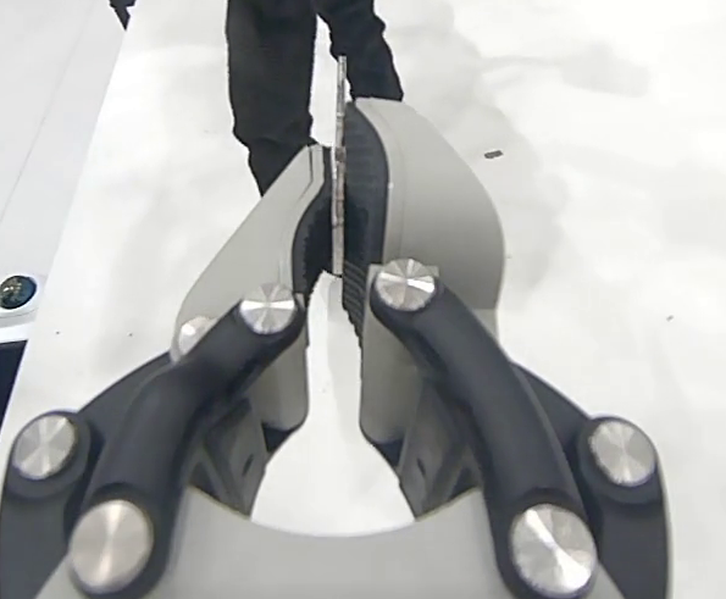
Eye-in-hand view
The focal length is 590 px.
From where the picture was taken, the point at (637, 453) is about 77 millimeters away.
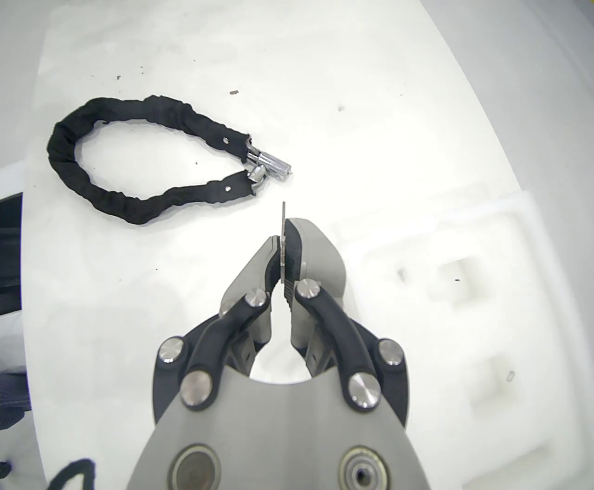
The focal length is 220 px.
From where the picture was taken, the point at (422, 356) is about 179 millimeters away.
